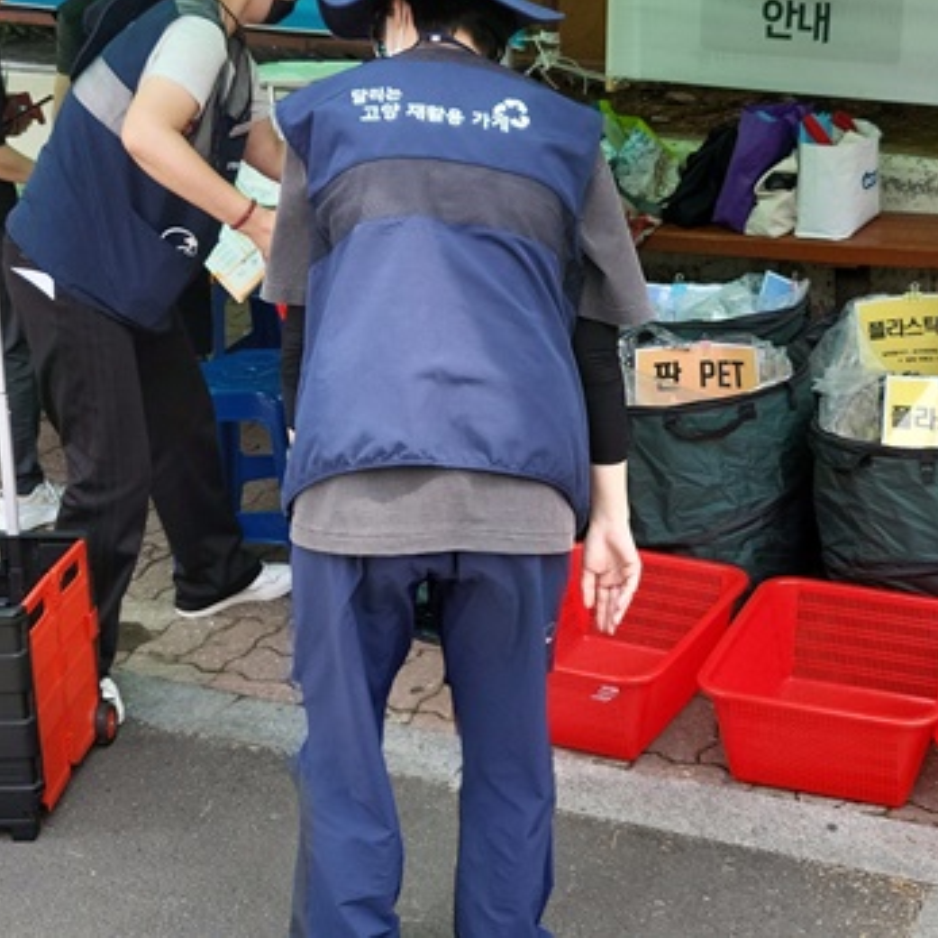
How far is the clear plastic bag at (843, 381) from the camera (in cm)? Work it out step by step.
Opposite edges: (854, 302), (854, 441)
Actual size ≈ 36.9 cm
Size in the image = 441 - 302 = 139 px
Focal length ≈ 1670 px
Distance from the camera = focal length * actual size / size in the image = 1670 * 36.9 / 139 = 443.3 cm
